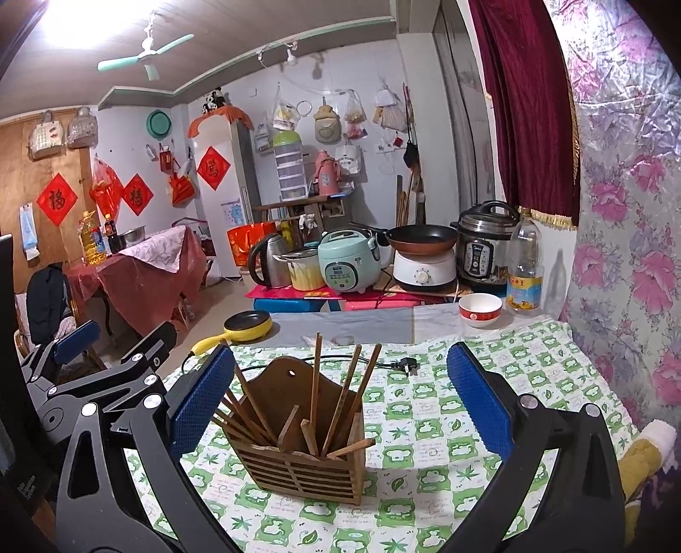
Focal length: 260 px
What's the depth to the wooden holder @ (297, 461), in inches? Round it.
The camera is 8 inches from the wooden holder @ (297, 461).
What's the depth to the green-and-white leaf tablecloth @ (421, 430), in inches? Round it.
The camera is 13 inches from the green-and-white leaf tablecloth @ (421, 430).
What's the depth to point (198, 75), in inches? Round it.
The camera is 69 inches from point (198, 75).
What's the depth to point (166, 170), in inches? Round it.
The camera is 91 inches from point (166, 170).
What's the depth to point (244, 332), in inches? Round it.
The camera is 27 inches from point (244, 332).
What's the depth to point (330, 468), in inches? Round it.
The camera is 8 inches from point (330, 468).
